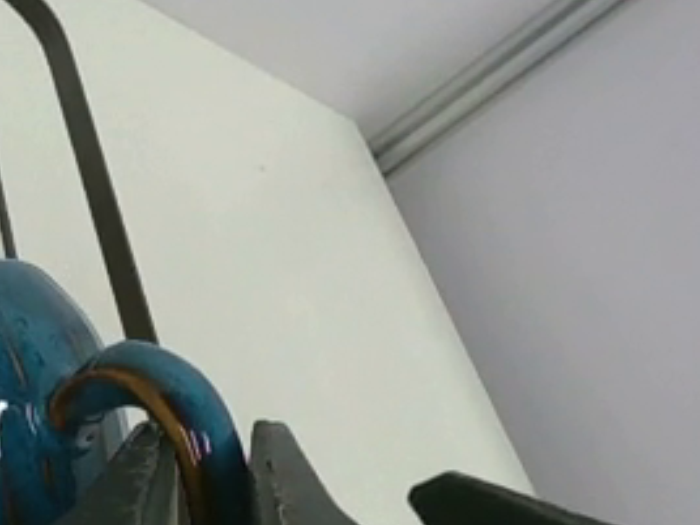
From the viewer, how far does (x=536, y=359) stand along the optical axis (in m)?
0.86

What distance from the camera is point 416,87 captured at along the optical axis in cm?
92.2

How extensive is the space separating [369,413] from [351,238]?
0.576 feet

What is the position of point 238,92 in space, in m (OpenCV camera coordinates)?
(-0.082, -0.123, 0.748)

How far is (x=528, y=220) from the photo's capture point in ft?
2.92

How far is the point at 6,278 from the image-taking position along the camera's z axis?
148 millimetres

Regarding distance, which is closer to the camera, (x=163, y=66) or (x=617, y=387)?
(x=163, y=66)

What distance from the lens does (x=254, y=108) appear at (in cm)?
75.5

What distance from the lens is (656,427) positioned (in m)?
0.80

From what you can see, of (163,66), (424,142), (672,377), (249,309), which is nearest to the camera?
(249,309)

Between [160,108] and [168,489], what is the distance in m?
0.53

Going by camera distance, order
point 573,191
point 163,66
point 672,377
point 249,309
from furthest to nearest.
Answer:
point 573,191 → point 672,377 → point 163,66 → point 249,309

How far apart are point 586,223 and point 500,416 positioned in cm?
17.2

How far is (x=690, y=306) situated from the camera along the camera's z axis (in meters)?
0.81

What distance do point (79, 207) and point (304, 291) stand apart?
189mm

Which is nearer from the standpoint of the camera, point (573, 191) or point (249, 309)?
point (249, 309)

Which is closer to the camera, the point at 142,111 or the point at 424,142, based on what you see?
the point at 142,111

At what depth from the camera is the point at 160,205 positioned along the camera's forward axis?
1.836 ft

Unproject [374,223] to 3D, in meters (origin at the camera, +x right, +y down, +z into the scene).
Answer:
(0.017, -0.030, 0.819)

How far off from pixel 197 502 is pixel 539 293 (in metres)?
0.76

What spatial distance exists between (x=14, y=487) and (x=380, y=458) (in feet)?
1.60

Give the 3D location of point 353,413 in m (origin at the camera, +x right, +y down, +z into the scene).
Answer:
(0.001, 0.090, 0.605)

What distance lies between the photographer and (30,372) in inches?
5.34
